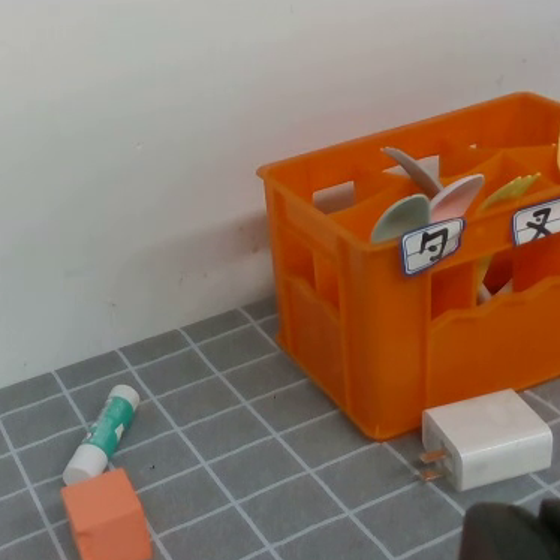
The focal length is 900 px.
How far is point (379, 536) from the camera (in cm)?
47.3
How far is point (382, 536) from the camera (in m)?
0.473
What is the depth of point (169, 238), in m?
0.642
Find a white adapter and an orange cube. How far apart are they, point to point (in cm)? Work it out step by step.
White adapter: at (487, 439), depth ≈ 48.7 cm
Orange cube: at (105, 511), depth ≈ 46.5 cm
Offset across the image ≈ 20.6 cm
Depth offset = 48.7 − 46.5 = 2.2 cm
Straight-line distance = √(offset across the image² + depth offset²) = √(20.6² + 2.2²) = 20.7 cm
